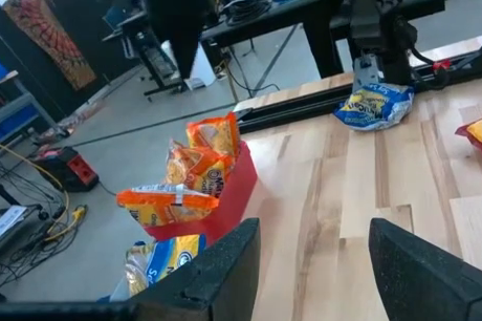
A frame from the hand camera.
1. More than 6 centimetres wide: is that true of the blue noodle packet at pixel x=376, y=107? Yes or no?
Yes
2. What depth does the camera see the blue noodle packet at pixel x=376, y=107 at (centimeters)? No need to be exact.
58 centimetres
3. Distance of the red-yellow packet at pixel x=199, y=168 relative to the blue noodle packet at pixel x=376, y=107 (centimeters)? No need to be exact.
31 centimetres
